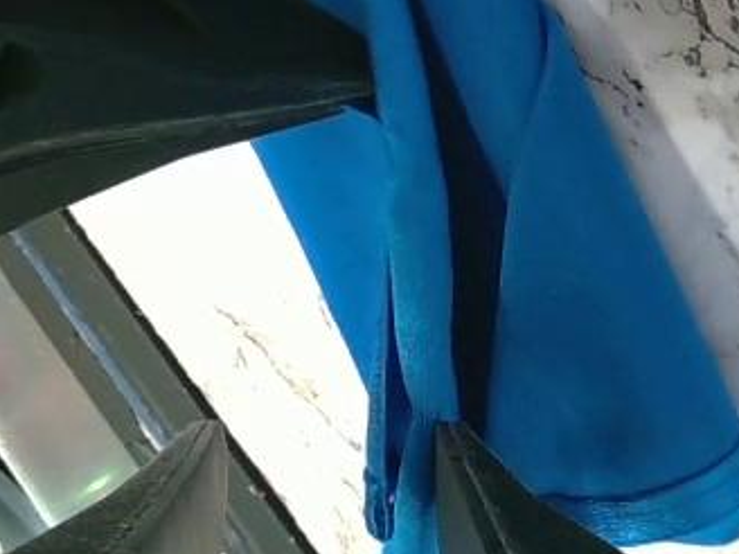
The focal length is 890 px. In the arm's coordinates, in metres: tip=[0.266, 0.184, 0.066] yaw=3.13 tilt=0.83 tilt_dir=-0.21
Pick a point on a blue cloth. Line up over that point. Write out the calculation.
Blue cloth: pixel (501, 210)
Going straight down, the gripper lands at: (439, 365)
Error right in the image ~ 0.000 m
Error up in the image ~ 0.026 m
Image right, in the arm's axes = (cos(yaw), sin(yaw)) = (cos(3.13), sin(3.13)) = (-1.000, 0.012)
Image up, in the arm's axes = (-sin(yaw), cos(yaw)) = (-0.012, -1.000)
Move = error right * image right + error up * image up = 0.000 * (-1.000, 0.012) + 0.026 * (-0.012, -1.000) = (0.000, -0.026) m
Target = tip + move = (0.266, 0.184) + (0.000, -0.026) = (0.266, 0.158) m
Length of the move = sqrt(0.000**2 + (-0.026)**2) = 0.026 m
Already lined up (within 0.02 m)? 0.026 >= 0.02, so no
